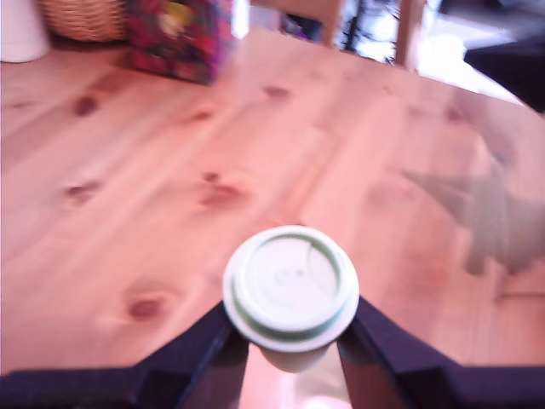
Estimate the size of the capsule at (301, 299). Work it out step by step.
True span ≈ 3.2 cm
Edge pixels: (239, 247), (341, 333)
Span in the image = √((341 - 239)² + (333 - 247)²) = 133 px
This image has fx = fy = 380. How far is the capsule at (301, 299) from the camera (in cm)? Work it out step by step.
Depth = focal length · true span / span in the image = 380 · 3.2 / 133 = 9.1 cm
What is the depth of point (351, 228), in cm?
35.8
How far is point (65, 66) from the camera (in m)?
0.51
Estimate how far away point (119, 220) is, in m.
0.35
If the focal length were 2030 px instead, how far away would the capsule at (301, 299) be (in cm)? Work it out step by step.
Depth = focal length · true span / span in the image = 2030 · 3.2 / 133 = 48.8 cm
